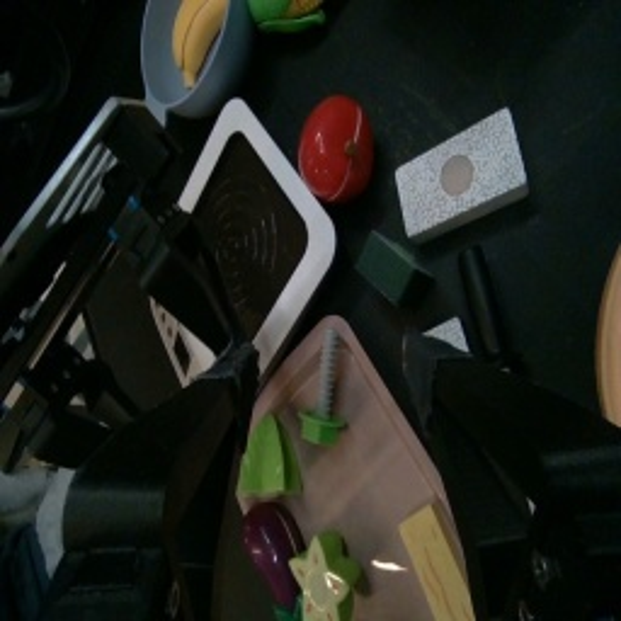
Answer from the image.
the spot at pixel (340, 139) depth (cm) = 26.1
